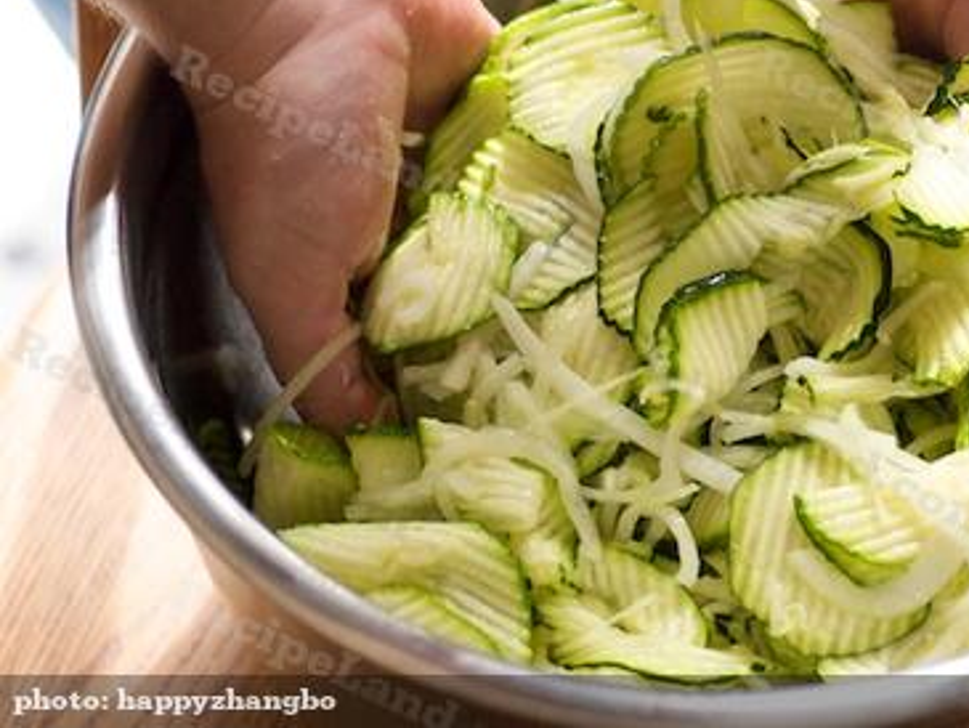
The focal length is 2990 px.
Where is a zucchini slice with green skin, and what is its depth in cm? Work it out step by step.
Position in the image: (749, 91)
Edges: (606, 123), (845, 81)
Size in the image = √((845 - 606)² + (123 - 81)²) = 243 px
Actual size ≈ 5.0 cm
Distance from the camera = focal length × actual size / size in the image = 2990 × 5.0 / 243 = 61.5 cm
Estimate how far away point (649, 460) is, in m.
0.584
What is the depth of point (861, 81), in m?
0.632
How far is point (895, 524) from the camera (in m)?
0.559
